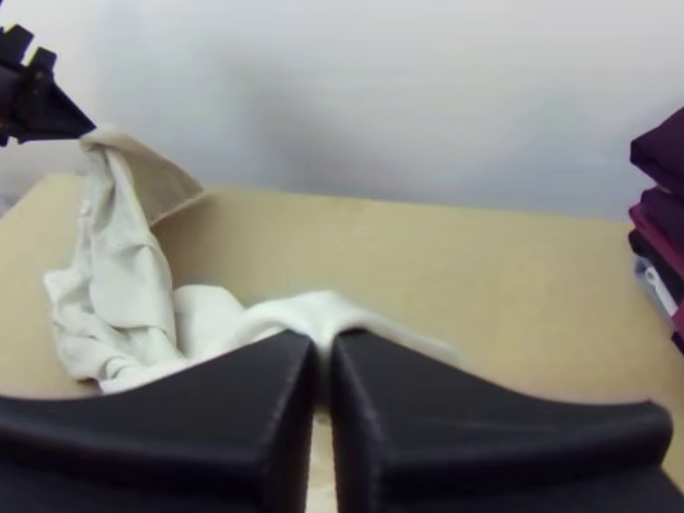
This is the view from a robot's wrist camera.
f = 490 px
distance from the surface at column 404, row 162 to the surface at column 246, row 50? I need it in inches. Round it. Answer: 9 inches
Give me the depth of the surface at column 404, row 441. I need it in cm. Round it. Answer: 4 centimetres
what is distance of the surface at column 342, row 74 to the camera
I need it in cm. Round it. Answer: 50 centimetres
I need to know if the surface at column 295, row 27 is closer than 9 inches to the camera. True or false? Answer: False
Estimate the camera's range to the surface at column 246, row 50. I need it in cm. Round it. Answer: 52 centimetres
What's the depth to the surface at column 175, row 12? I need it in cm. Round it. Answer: 51 centimetres
